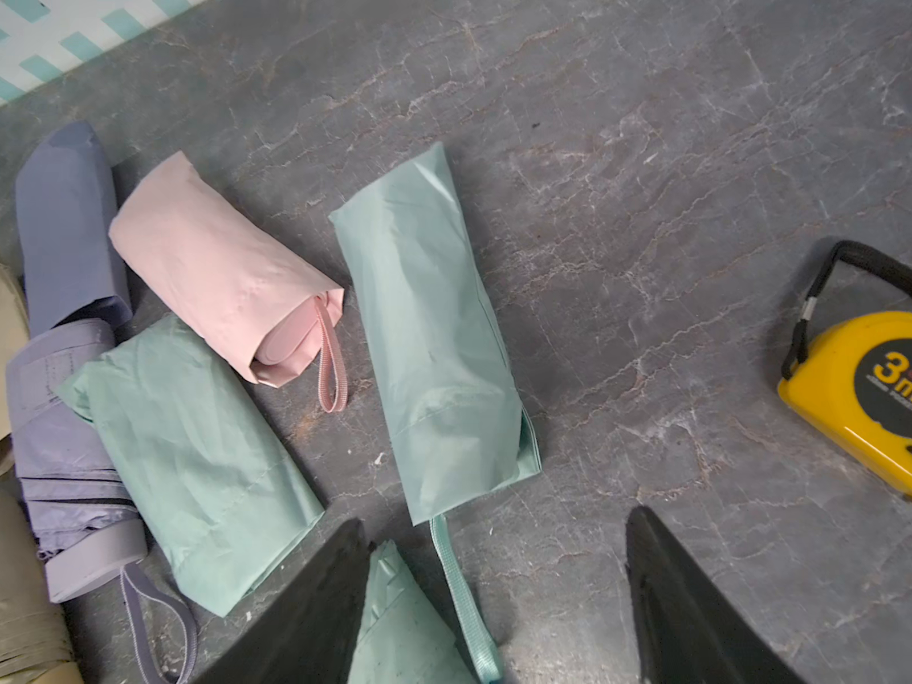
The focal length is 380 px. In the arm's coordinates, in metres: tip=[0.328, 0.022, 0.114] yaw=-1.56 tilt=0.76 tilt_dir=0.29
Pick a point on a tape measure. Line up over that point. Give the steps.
Tape measure: pixel (895, 381)
Where the gripper would land: (544, 496)
Offset right in the picture ≈ 0.139 m
Offset up in the picture ≈ 0.047 m
Picture right, in the arm's axes = (cos(yaw), sin(yaw)) = (cos(-1.56), sin(-1.56)) = (0.011, -1.000)
Picture up, in the arm's axes = (-sin(yaw), cos(yaw)) = (1.000, 0.011)
Move = offset right × picture right + offset up × picture up = 0.139 × (0.011, -1.000) + 0.047 × (1.000, 0.011) = (0.049, -0.138) m
Target = tip + move = (0.328, 0.022) + (0.049, -0.138) = (0.377, -0.116) m
Distance to move = √(0.049² + (-0.138)²) = 0.146 m
Already lined up (within 0.02 m)? 0.146 ≥ 0.02, so no
